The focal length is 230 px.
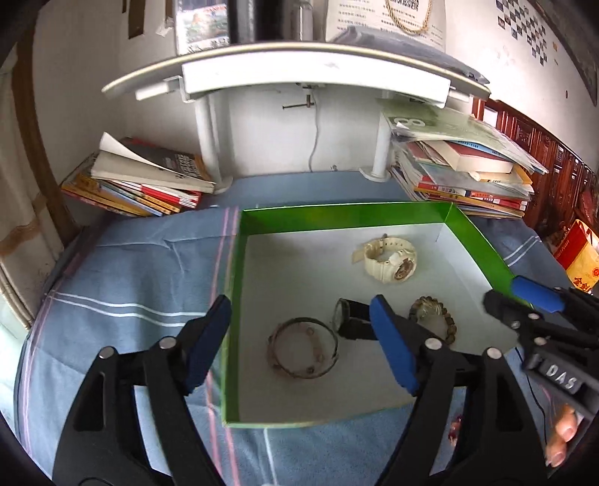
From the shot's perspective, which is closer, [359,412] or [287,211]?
[359,412]

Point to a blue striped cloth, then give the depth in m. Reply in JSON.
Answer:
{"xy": [142, 277], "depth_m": 0.255}

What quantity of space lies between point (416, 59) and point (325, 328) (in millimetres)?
290

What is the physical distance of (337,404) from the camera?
15.4 centimetres

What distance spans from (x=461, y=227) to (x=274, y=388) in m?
0.29

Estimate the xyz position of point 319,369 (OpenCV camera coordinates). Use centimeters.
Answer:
(1.7, 11.6, 17.8)

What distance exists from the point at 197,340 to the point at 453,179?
37.4cm

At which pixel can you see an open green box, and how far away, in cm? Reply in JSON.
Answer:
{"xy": [344, 215], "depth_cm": 25.8}

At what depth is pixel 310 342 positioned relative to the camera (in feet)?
0.65

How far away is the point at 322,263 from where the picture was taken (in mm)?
274

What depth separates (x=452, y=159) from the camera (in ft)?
0.86

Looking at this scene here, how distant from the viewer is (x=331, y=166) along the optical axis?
522 mm

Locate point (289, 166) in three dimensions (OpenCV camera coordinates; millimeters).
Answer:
(-23, -162, 509)

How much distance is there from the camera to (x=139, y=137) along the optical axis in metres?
0.39

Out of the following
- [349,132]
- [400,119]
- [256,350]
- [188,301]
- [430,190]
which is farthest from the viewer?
[349,132]

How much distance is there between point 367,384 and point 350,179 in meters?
0.40

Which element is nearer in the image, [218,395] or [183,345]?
[183,345]

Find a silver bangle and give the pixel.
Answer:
[303, 348]

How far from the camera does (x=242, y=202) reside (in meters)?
0.39

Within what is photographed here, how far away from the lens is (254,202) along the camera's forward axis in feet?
1.29
